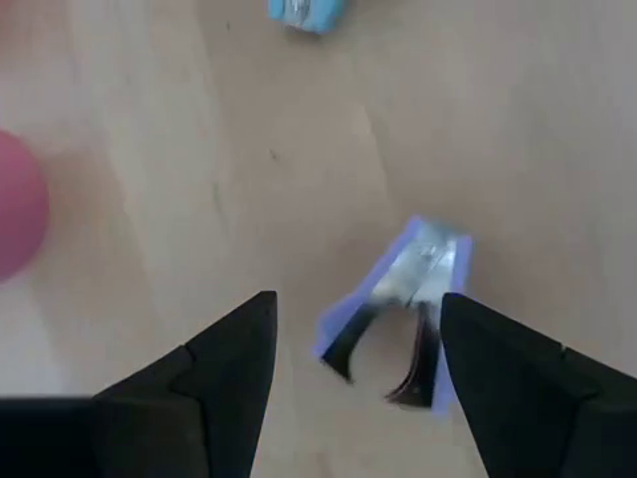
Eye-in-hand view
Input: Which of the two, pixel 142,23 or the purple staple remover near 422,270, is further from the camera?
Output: pixel 142,23
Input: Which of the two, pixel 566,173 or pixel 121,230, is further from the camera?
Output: pixel 121,230
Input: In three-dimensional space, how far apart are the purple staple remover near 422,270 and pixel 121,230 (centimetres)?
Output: 11
